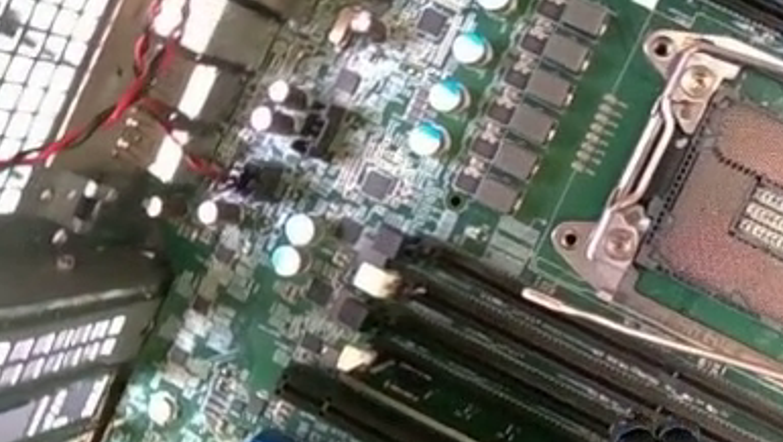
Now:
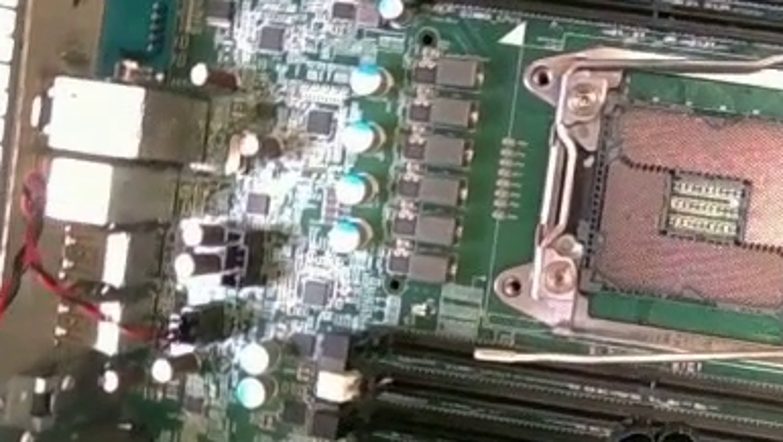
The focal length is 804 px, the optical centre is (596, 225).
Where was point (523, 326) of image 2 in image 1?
[567, 280]
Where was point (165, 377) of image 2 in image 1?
[208, 220]
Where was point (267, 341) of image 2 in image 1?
[315, 216]
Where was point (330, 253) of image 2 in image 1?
[403, 151]
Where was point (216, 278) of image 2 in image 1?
[287, 140]
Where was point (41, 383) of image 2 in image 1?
[92, 187]
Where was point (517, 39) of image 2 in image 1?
[650, 3]
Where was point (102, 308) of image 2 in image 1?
[174, 134]
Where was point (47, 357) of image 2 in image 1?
[102, 164]
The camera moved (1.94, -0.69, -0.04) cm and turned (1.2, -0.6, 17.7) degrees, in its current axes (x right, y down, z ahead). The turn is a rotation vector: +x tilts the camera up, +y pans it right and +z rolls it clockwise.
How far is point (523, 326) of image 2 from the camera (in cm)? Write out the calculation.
Same point in image 1: (567, 280)
Lens distortion: small
With the camera's turn undone = (567, 280) rotated by (-1.2, 0.6, -17.7) degrees = (596, 302)
Disparity in x = 596 − 523 = 73 px
Pixels from centre = 596 − 596 = 0 px
Depth = (focal length × move right − pixels from centre × move ahead) ÷ disparity = (804 × 1.94 − 0 × (-0.04)) ÷ 73 = (1559.76 − 0) ÷ 73 = 1559.76 ÷ 73 = 21.4 cm
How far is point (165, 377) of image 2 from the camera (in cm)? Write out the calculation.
Same point in image 1: (208, 220)
Lens distortion: small
With the camera's turn undone = (208, 220) rotated by (-1.2, 0.6, -17.7) degrees = (237, 353)
Disparity in x = 237 − 165 = 72 px
Pixels from centre = 237 − 596 = -359 px
Depth = (focal length × move right − pixels from centre × move ahead) ÷ disparity = (804 × 1.94 − (-359) × (-0.04)) ÷ 72 = (1559.76 − 14.36) ÷ 72 = 1545.4 ÷ 72 = 21.5 cm
